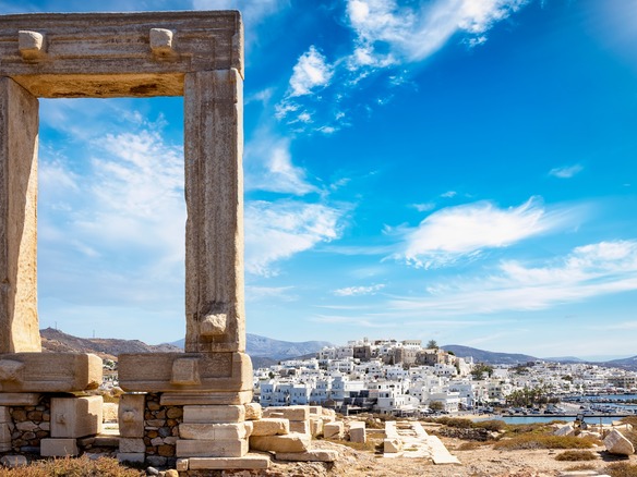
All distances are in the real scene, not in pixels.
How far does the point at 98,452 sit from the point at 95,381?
105 cm

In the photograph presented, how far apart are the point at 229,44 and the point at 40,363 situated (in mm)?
5313

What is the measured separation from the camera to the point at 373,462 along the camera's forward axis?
12529mm

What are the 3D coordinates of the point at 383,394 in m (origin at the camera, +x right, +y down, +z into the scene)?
(6.83, 16.51, 72.52)

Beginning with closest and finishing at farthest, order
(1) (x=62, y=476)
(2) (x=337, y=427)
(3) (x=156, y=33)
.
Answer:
(1) (x=62, y=476) → (3) (x=156, y=33) → (2) (x=337, y=427)

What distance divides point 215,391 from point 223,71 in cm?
457

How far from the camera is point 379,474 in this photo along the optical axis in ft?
36.0

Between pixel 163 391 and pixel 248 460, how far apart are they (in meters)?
1.51

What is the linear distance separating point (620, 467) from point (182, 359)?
7.84m

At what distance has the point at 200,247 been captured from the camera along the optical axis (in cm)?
970

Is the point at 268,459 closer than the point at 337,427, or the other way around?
the point at 268,459

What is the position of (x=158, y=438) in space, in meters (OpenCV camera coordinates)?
(-2.21, 2.76, 9.43)

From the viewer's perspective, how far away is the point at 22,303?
10236mm

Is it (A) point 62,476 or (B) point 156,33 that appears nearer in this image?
(A) point 62,476

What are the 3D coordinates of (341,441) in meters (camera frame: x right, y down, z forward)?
(0.57, 5.01, 16.92)

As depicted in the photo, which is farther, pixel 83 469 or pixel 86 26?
pixel 86 26

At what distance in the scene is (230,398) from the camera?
9314 millimetres

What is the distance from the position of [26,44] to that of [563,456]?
12.1m

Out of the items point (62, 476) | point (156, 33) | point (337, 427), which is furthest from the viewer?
point (337, 427)

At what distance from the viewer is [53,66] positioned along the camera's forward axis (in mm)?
10168

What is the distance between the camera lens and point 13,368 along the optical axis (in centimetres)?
933

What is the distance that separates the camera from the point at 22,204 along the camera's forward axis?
411 inches

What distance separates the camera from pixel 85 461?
8337 millimetres
